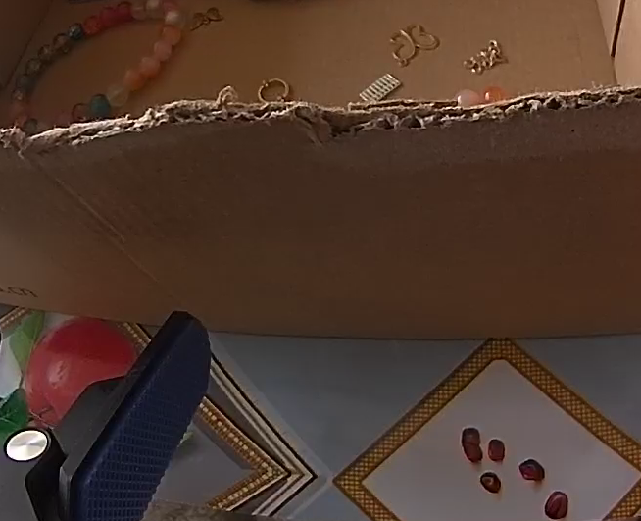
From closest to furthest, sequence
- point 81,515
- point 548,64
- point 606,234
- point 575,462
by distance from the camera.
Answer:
point 81,515 → point 606,234 → point 575,462 → point 548,64

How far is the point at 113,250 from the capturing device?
13.5 cm

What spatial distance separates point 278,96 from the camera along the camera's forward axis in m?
0.23

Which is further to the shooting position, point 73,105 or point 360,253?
point 73,105

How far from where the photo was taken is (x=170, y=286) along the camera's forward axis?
15.5 cm

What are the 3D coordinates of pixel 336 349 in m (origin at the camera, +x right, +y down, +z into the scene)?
(0.004, 0.028, 0.187)

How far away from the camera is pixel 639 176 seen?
8.2cm

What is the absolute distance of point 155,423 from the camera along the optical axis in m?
0.10

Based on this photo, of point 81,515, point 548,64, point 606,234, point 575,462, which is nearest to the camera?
point 81,515

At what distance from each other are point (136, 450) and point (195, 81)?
19.0 centimetres

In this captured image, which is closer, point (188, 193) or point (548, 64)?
point (188, 193)

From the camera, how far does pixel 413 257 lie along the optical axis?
0.12 m

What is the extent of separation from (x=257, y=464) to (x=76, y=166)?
11.2 cm

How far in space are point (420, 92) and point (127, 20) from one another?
0.16 metres

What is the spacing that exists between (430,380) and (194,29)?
187 millimetres

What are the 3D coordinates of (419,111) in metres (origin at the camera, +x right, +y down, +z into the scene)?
(0.013, -0.019, 0.076)

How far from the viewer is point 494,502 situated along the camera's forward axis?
15.7cm

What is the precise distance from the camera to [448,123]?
75mm

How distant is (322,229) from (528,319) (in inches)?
2.83

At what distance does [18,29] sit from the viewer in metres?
0.28

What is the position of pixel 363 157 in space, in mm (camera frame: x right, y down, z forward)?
(6, -14, 85)

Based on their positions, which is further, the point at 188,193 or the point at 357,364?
the point at 357,364

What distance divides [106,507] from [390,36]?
0.21m
